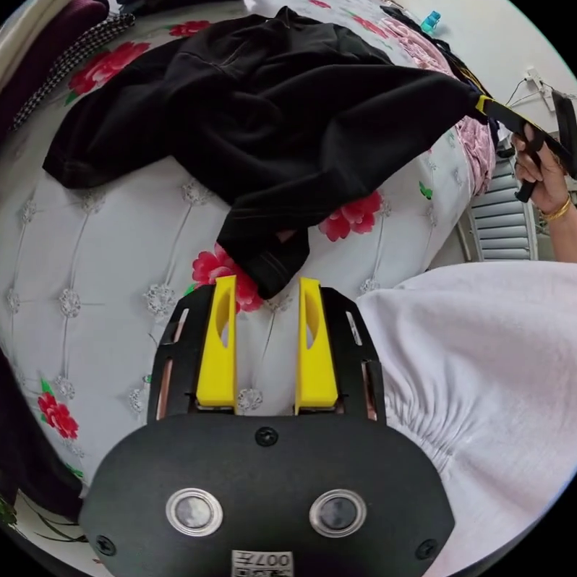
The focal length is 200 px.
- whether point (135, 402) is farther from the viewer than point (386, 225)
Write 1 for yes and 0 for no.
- 0
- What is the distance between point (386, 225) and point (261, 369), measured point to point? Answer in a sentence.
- The 3D distance between point (386, 225) and point (261, 369) comes to 23.0 centimetres.
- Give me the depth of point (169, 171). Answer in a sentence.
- Point (169, 171) has a depth from the camera of 16.0 centimetres.
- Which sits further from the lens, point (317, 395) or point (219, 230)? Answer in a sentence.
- Between point (219, 230) and point (317, 395), the greater distance from the camera belongs to point (219, 230).
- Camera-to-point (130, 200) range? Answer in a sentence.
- The camera depth at point (130, 200) is 15.0 centimetres.
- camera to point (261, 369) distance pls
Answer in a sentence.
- The camera sees point (261, 369) at a depth of 20.1 centimetres.
